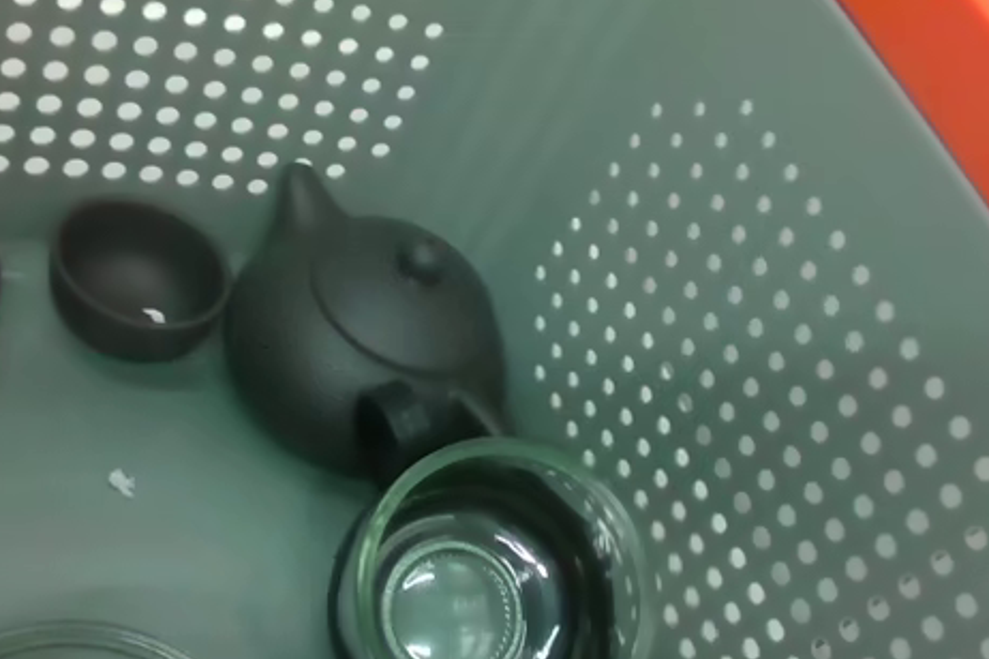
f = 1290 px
Let's figure out how wide the black teapot is. Answer: 0.08 m.
What's the distance to the black teapot from the camera position? Answer: 0.33 m.
